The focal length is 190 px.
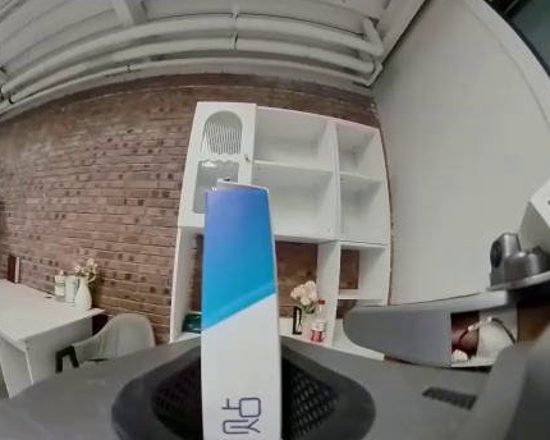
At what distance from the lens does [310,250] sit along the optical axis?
1.181 metres

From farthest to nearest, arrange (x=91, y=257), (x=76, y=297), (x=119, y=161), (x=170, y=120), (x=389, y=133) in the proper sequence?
(x=389, y=133) → (x=170, y=120) → (x=119, y=161) → (x=91, y=257) → (x=76, y=297)

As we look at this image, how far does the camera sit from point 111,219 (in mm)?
986

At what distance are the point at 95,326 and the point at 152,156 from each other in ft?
3.964

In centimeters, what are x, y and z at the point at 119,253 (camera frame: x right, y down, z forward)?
(-96.9, 20.3, 96.0)

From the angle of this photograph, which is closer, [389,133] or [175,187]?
[175,187]

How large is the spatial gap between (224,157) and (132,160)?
2.551 feet

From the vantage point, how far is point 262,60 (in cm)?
122.7

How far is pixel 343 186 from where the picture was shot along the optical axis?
1.093 m

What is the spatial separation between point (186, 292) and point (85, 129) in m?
1.562

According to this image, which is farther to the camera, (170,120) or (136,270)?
(170,120)

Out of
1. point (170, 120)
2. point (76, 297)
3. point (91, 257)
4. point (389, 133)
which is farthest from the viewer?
point (389, 133)

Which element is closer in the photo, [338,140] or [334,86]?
[338,140]

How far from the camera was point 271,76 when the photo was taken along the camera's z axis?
1.410 metres

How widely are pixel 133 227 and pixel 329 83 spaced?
187.9 centimetres

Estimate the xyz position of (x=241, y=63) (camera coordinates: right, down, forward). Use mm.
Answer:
(-205, -1179, 1232)

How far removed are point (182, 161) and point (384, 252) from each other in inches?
50.74

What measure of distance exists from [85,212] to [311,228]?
5.000 ft

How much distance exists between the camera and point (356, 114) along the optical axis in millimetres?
1472

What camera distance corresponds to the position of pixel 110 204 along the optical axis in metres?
0.999

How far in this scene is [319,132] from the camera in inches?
44.44

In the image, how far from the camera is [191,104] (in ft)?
4.033

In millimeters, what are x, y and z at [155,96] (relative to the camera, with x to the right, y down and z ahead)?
(-882, -995, 1197)
